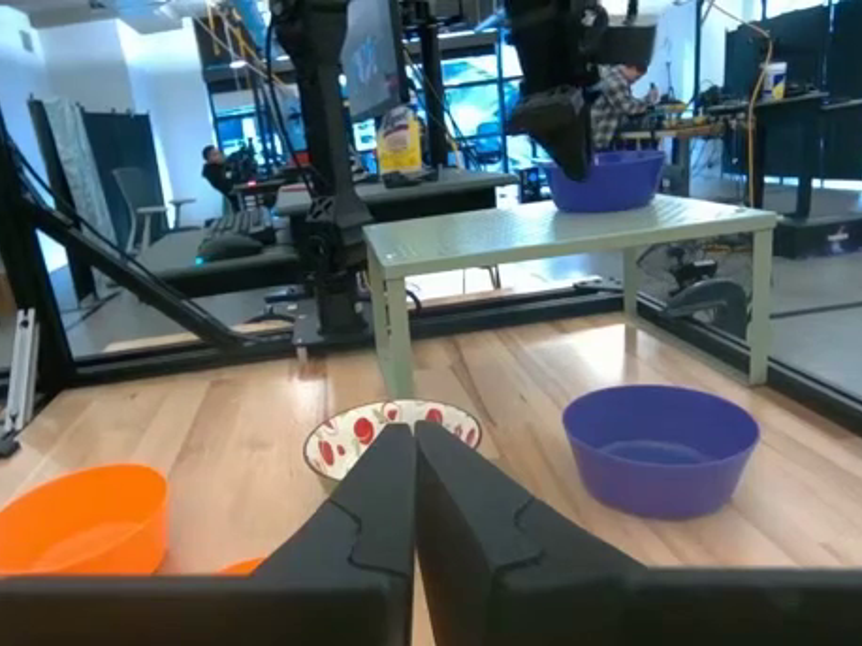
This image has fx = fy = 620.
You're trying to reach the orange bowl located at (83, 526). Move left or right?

Left

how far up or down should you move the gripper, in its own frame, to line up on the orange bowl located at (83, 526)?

Down: 8.9 inches

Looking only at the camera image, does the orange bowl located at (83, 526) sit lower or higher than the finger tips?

Lower

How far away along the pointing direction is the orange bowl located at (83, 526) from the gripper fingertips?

10.7 inches

